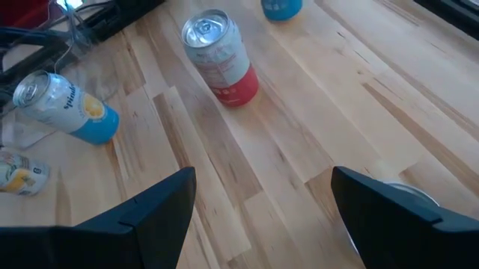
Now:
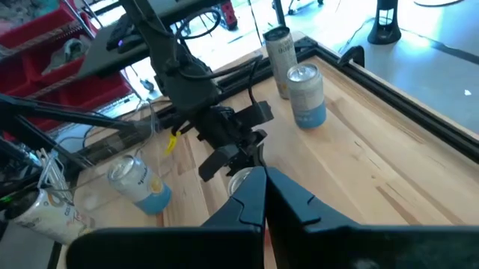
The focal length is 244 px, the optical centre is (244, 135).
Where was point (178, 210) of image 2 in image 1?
[130, 135]
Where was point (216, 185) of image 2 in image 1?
[173, 102]
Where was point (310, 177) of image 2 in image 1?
[284, 80]
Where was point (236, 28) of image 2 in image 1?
out of view
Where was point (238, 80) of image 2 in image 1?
out of view
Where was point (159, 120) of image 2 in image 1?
[91, 30]
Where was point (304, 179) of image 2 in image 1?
[278, 83]
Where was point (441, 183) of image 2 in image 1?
[439, 71]
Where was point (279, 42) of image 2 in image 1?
out of view
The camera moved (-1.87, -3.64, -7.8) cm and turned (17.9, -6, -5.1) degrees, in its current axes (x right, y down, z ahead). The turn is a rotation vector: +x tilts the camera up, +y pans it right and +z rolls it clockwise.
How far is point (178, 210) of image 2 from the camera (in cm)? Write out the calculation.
Match in image 1: (130, 135)
Lens distortion: small
With the camera's turn undone = (130, 135) rotated by (-17.9, 6, 5.1) degrees = (153, 203)
Disparity in x = 153 - 178 = -25 px
Pixels from centre = 153 - 244 = -91 px
Depth = (focal length · move right - pixels from centre · move ahead) / disparity = (244 · (-1.87) - (-91) · (-7.8)) / (-25) = (-456.28 - 709.8) / (-25) = -1166.08 / (-25) = 46.6 cm
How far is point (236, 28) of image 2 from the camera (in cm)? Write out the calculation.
Match in image 1: out of view, so can't triangulate
Estimated depth ≈ 305.9 cm
